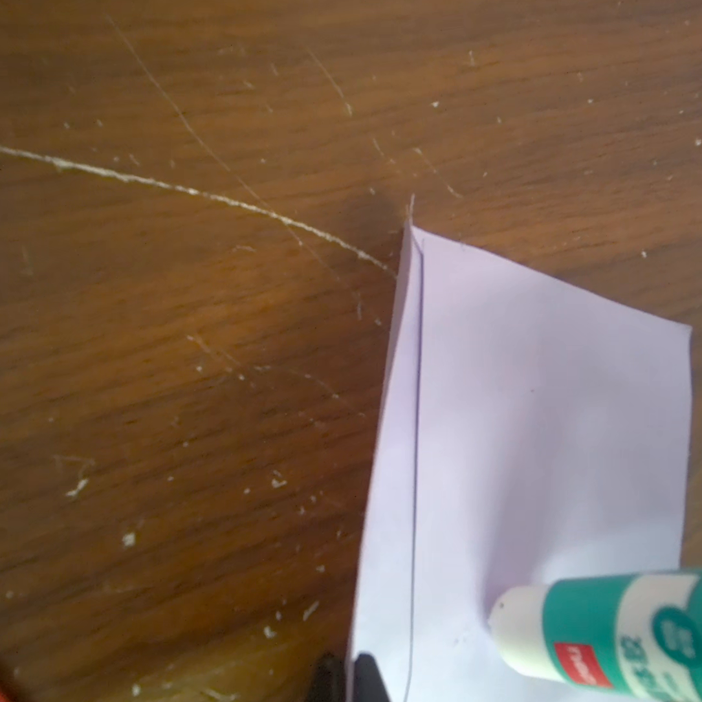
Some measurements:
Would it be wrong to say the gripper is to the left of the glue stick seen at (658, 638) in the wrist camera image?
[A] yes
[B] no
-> B
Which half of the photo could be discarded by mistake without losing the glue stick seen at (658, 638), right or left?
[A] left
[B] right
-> A
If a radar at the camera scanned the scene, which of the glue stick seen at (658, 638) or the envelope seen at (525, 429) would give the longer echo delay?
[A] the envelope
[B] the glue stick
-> A
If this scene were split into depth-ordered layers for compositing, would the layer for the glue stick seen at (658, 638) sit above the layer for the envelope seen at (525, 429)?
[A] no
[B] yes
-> B
